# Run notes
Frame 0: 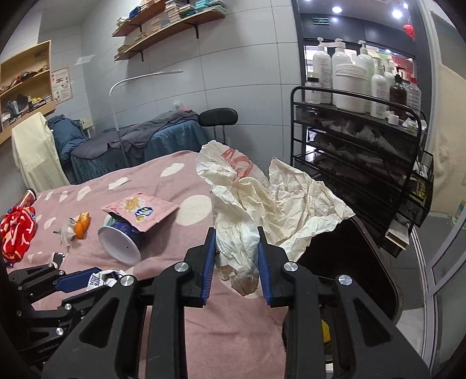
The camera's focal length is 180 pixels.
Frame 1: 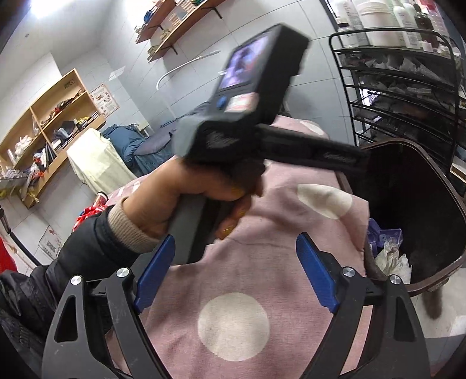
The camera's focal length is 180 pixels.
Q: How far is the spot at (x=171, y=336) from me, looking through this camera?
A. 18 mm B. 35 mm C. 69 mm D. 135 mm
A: D. 135 mm
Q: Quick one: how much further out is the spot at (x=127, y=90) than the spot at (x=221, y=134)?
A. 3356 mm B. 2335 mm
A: B. 2335 mm
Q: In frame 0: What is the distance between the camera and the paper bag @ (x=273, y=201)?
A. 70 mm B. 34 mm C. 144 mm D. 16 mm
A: C. 144 mm
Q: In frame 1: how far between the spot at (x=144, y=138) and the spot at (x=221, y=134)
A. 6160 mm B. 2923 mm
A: B. 2923 mm
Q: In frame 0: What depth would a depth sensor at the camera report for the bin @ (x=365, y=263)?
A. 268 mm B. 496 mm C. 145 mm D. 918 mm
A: A. 268 mm
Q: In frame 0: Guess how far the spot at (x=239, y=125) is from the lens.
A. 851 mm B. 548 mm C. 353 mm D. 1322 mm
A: D. 1322 mm
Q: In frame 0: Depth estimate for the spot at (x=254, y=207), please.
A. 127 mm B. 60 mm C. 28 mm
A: A. 127 mm
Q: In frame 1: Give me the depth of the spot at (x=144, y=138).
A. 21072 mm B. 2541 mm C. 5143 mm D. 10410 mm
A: B. 2541 mm
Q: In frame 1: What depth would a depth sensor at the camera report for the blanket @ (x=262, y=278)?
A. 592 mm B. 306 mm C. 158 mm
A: C. 158 mm
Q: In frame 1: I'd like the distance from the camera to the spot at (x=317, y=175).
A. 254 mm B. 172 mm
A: A. 254 mm
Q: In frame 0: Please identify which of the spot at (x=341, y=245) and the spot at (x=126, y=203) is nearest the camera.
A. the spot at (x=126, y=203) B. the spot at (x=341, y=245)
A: A. the spot at (x=126, y=203)
